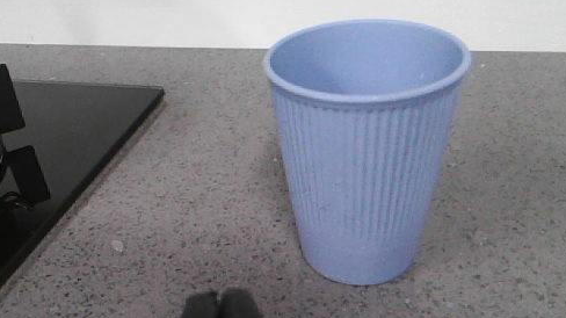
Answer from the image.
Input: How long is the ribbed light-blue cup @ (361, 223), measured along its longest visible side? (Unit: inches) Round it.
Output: About 5in.
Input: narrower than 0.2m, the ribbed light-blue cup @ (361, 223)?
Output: yes
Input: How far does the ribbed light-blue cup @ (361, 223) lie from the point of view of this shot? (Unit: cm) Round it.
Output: Estimated at 24cm.
